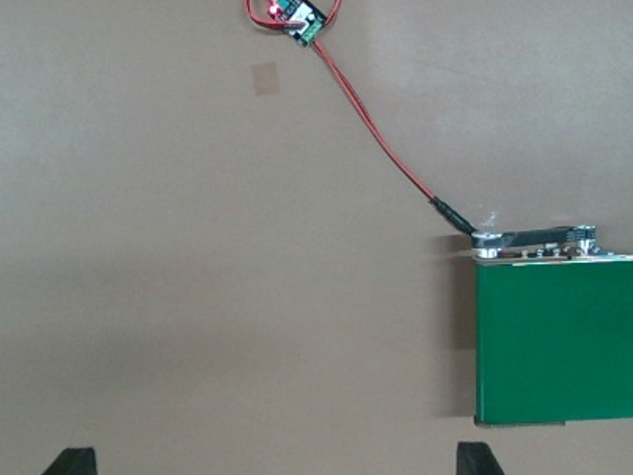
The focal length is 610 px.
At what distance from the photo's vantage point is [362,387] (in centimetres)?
62.8

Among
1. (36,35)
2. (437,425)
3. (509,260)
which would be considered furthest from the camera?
(437,425)

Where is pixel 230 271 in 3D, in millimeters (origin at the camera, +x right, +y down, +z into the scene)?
(-86, 34, 611)

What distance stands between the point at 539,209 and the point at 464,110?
0.12 m

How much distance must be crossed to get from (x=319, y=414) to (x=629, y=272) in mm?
328

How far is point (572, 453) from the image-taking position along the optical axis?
2.092 ft

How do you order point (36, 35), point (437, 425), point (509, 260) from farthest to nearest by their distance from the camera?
point (437, 425)
point (36, 35)
point (509, 260)

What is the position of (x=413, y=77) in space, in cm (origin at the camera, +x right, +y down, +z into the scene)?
(9.4, -15.4, 58.4)

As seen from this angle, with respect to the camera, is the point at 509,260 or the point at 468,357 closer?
the point at 509,260

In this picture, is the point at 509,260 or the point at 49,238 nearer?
the point at 509,260

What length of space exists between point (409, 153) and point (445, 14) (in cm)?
13.5

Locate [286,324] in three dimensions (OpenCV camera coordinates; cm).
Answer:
(-3.0, 8.8, 61.9)

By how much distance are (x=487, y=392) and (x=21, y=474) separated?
488 millimetres

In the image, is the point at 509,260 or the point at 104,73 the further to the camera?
the point at 104,73

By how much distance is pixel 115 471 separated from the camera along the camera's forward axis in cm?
64.2

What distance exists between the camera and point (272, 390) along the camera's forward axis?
2.062ft

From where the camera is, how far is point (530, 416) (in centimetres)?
55.8

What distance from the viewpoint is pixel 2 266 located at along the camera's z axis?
2.006 feet

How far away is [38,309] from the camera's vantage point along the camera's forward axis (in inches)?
24.31

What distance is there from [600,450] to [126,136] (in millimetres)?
584

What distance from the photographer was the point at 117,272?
0.61 m

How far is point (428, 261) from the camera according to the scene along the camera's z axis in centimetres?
61.0

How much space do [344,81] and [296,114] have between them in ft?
0.19
